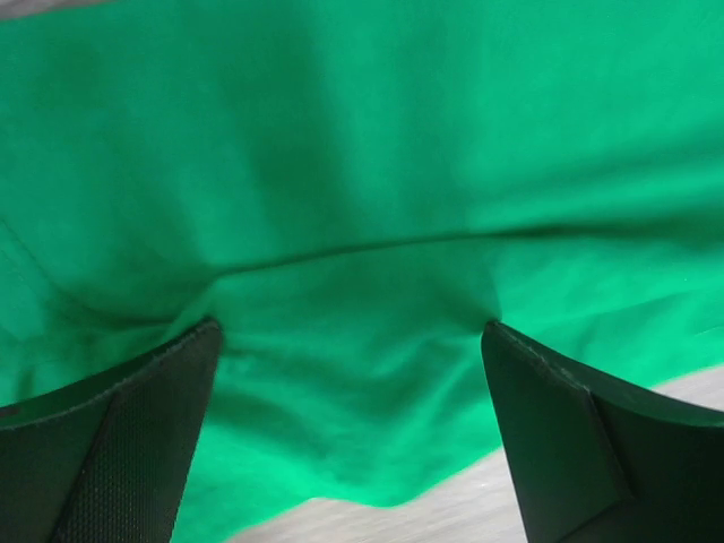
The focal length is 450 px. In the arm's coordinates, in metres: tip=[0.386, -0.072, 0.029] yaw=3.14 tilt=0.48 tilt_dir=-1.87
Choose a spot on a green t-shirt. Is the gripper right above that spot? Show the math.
Green t-shirt: at (355, 181)
Where the gripper would land: (352, 327)
Offset right in the picture ≈ 0.002 m
Offset up in the picture ≈ 0.049 m
Picture right, in the arm's axes = (cos(yaw), sin(yaw)) = (cos(3.14), sin(3.14)) = (-1.000, 0.002)
Picture up, in the arm's axes = (-sin(yaw), cos(yaw)) = (-0.002, -1.000)
Move = offset right × picture right + offset up × picture up = 0.002 × (-1.000, 0.002) + 0.049 × (-0.002, -1.000) = (-0.002, -0.049) m
New position = tip + move = (0.386, -0.072) + (-0.002, -0.049) = (0.384, -0.121) m
Length of the move = √((-0.002)² + (-0.049)²) = 0.049 m
Lined up (within 0.02 m)? 0.049 ≥ 0.02, so no
